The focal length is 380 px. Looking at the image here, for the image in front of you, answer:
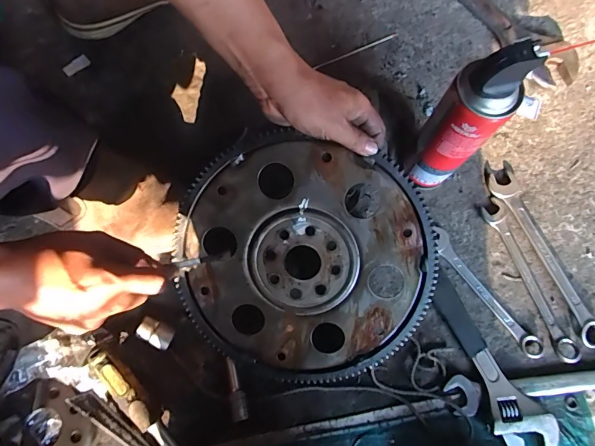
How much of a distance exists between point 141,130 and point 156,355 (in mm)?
301

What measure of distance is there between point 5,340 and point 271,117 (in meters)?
0.405

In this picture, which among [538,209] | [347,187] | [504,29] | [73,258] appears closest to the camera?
[73,258]

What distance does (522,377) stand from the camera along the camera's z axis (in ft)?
1.534

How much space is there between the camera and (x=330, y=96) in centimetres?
34.7

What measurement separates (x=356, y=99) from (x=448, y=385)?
0.357m

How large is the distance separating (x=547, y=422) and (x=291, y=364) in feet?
1.006

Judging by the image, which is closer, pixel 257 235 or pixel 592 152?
pixel 257 235

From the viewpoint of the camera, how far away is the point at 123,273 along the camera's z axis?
32.7 centimetres

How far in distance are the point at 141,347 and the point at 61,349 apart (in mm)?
84

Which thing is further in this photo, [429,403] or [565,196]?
[565,196]

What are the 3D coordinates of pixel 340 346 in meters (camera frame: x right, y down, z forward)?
(0.052, 0.148, 0.457)

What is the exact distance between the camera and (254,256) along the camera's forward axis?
1.457 ft

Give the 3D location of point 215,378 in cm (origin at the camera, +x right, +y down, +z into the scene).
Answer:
(-10.1, 19.2, 47.6)

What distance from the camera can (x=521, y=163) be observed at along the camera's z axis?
54.6 centimetres

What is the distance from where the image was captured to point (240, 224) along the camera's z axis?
17.27 inches

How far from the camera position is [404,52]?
58.9 cm

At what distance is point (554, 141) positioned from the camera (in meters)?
0.554

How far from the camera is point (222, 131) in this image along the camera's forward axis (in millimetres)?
565

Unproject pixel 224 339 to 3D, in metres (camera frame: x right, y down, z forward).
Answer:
(-0.087, 0.140, 0.464)

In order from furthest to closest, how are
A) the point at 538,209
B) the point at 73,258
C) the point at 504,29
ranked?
1. the point at 504,29
2. the point at 538,209
3. the point at 73,258

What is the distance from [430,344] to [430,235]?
0.509 feet

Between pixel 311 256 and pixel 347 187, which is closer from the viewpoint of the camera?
pixel 347 187
